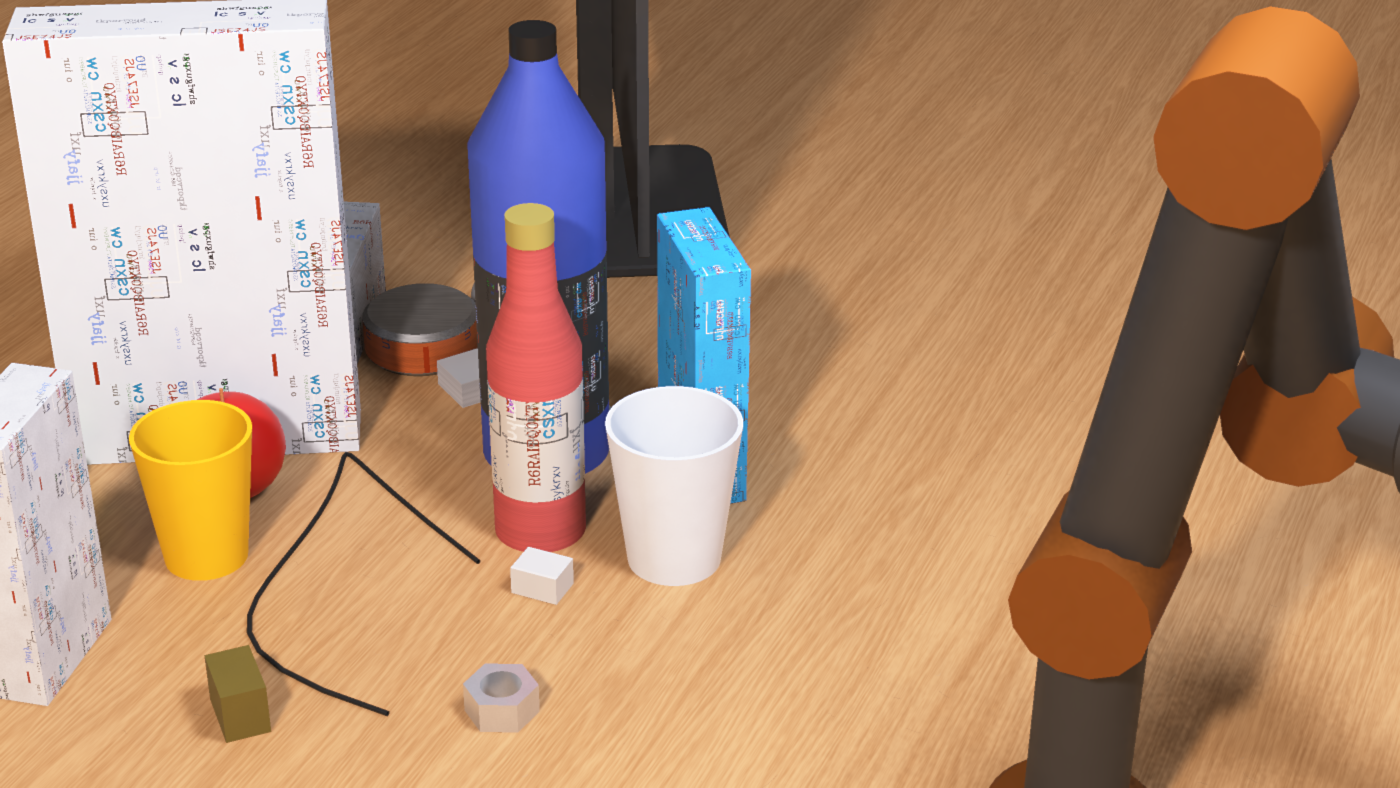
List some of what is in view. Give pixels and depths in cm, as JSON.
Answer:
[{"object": "block", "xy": [237, 693], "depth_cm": 133.1}, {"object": "box", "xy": [189, 211], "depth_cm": 150.0}]

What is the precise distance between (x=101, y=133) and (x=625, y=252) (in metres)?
0.493

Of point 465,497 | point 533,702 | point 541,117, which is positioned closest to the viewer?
point 533,702

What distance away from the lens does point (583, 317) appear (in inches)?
59.98

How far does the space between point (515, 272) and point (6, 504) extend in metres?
0.330

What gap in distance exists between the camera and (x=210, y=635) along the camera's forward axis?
4.695ft

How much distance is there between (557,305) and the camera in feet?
4.712

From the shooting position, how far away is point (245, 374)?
1.567 metres

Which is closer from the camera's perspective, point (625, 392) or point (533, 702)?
point (533, 702)

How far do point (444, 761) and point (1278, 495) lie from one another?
23.79 inches

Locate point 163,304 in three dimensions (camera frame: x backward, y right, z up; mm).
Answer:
(-1533, -354, 59)

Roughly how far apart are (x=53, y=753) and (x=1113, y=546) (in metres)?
0.624

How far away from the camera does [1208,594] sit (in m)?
1.474

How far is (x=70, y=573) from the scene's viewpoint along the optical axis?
1.379m

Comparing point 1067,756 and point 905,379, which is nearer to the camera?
point 1067,756

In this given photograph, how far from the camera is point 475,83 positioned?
84.19 inches

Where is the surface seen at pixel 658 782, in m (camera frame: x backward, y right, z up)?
(-1.318, -0.024, -0.220)

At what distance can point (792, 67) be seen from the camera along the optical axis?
2174mm
